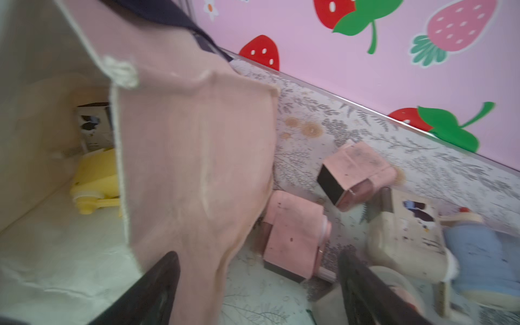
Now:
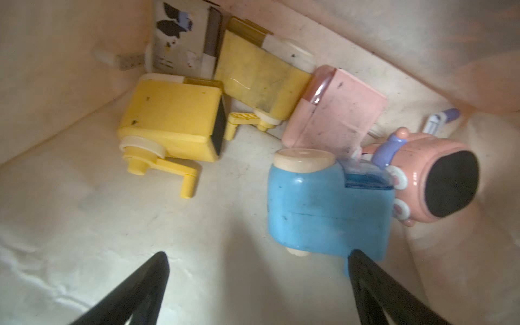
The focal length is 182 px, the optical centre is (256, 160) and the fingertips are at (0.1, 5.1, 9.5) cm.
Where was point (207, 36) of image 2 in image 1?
[110, 121]
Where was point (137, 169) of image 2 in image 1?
[86, 210]
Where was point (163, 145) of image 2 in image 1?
[100, 190]
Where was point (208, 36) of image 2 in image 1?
[110, 121]
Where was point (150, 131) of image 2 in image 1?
[87, 183]
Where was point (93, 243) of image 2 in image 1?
[64, 259]
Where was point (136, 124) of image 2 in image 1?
[78, 183]
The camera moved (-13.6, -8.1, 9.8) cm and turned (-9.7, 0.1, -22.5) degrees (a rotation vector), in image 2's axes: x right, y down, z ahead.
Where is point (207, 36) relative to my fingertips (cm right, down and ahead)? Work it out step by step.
In image 1: (110, 121)
Lens distortion: small
Without the rotation = (110, 121) rotated by (9.7, -0.1, 22.5) degrees = (132, 29)
Disparity in x = 132 - 207 = -75 px
Pixels from centre = 132 - 256 = -124 px
Depth = (focal length * move right - pixels from centre * move ahead) / disparity = (182 * (-13.6) - (-124) * 9.8) / (-75) = (-2475.2 - (-1215.2)) / (-75) = -1260 / (-75) = 16.8 cm
Right of the camera ~ -4.6 cm
Down from the camera ~ -10.6 cm
From the fingertips = (right, down, depth) - fingertips = (-4.6, -10.6, 16.8) - (0.1, 5.1, 9.5) = (-4.7, -15.7, 7.3) cm
Between the fingers? no
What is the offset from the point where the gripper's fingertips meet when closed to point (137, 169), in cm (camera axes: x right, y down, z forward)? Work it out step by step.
In image 1: (86, 210)
Lens distortion: small, but non-square pixels can throw off triangulation
Depth by eye ~ 15.5 cm
Right of the camera = (x - centre x) * depth / focal length = (137 - 256) * 15.5 / 182 = -10.1 cm
Down from the camera = (y - centre y) * depth / focal length = (169 - 160) * 15.5 / 182 = 0.8 cm
From the fingertips = (right, down, depth) - fingertips = (-10.1, 0.8, 15.5) - (0.1, 5.1, 9.5) = (-10.2, -4.3, 6.0) cm
Between the fingers? no
